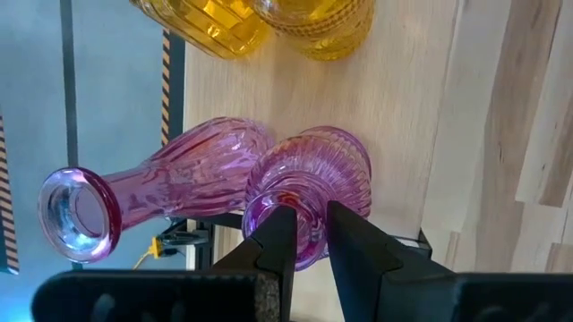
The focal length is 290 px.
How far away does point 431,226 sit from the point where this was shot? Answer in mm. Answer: 346 millimeters
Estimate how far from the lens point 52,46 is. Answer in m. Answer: 1.529 meters
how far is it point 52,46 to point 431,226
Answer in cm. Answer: 198.4 centimeters
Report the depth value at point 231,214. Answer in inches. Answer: 8.3 inches
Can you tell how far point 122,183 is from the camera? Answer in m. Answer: 0.110 meters
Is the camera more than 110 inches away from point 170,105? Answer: No
